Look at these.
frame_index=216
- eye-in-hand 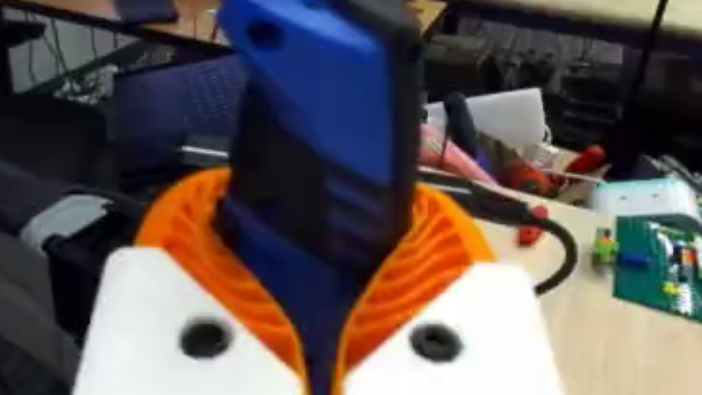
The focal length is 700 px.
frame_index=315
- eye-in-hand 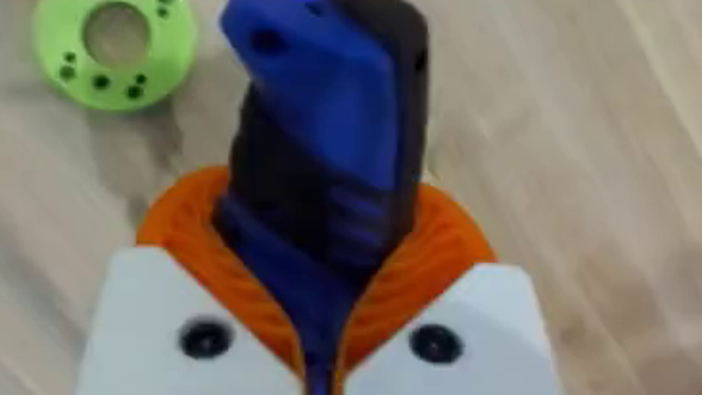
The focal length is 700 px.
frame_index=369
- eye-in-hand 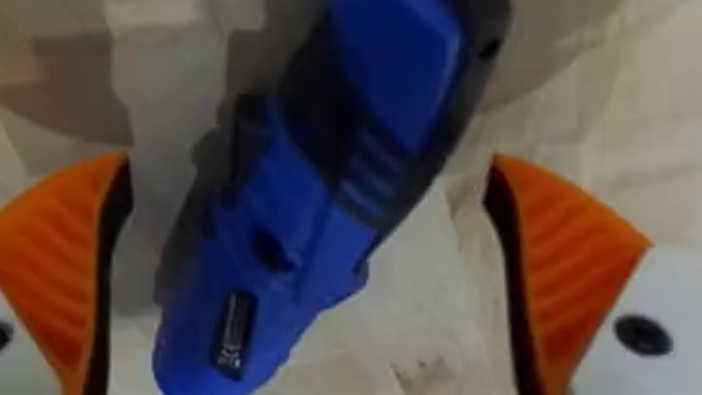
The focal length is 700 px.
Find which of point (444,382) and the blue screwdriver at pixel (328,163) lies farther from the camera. Point (444,382)
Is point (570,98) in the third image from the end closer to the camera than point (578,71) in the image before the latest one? No
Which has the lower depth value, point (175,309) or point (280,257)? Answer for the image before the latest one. Point (175,309)
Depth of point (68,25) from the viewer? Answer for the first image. About 2.86 m
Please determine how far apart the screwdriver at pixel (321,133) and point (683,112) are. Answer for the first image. About 2.37 m
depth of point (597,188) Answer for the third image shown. About 0.26 m
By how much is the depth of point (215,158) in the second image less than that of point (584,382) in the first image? 0.21 m
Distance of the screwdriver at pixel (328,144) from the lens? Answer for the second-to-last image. About 0.16 m
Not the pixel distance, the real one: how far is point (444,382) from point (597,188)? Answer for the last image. About 0.17 m
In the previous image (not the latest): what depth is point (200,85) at About 0.42 m
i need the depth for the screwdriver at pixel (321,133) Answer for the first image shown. About 0.15 m
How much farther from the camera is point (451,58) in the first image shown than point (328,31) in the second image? 2.68 m
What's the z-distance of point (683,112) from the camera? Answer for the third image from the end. About 2.27 m
